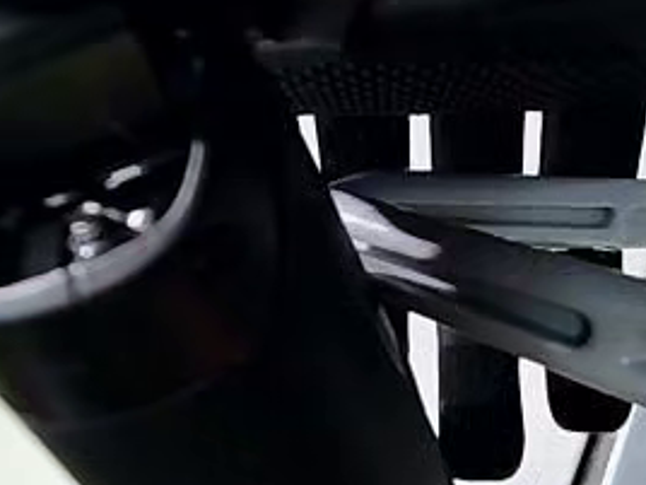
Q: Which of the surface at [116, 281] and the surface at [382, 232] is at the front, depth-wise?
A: the surface at [116, 281]
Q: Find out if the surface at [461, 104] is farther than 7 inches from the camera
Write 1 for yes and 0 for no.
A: 0
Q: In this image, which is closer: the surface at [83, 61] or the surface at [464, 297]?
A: the surface at [83, 61]
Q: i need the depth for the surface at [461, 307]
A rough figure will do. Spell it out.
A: three inches
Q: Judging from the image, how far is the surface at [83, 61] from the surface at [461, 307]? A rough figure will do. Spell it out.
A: two inches
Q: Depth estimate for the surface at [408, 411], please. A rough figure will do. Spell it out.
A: three inches
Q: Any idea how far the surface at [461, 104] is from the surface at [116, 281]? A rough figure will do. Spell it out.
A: two inches
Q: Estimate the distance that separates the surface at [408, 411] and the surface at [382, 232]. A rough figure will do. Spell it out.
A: one inch
